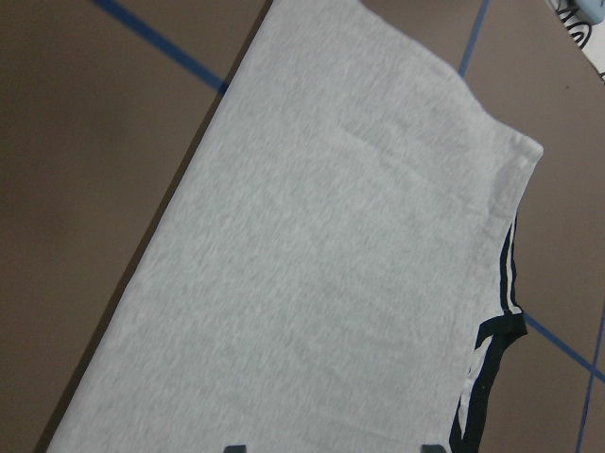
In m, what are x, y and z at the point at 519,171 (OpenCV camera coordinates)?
(0.251, -0.067, 0.509)

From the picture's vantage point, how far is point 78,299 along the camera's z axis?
25.3 centimetres

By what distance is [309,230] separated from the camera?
0.344 metres

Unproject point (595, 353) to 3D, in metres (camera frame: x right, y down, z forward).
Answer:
(0.396, 0.169, 0.593)

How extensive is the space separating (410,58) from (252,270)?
258 mm

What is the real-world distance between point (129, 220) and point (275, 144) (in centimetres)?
12.0

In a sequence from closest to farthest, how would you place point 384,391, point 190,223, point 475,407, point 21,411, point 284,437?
point 21,411 < point 190,223 < point 284,437 < point 384,391 < point 475,407

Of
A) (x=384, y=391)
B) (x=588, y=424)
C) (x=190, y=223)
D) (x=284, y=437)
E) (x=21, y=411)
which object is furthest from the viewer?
(x=588, y=424)

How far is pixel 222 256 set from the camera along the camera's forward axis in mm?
303

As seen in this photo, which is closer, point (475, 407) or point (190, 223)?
point (190, 223)

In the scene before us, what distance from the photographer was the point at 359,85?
38.0 centimetres

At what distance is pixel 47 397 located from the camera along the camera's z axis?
9.52 inches

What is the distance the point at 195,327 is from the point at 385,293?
17.3 centimetres

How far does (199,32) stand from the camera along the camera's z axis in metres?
0.303

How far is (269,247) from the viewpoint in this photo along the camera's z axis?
0.324 m

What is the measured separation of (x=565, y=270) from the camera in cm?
55.9

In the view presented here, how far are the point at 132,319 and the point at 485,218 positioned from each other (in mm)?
366

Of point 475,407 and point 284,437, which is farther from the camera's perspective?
point 475,407

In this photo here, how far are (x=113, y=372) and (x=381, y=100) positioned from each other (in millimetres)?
302

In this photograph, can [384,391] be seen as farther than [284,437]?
Yes

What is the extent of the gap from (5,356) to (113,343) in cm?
5.4

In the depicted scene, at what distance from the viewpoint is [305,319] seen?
1.109 ft

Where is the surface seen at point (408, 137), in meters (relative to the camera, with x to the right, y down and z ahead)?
(0.099, -0.086, 0.411)
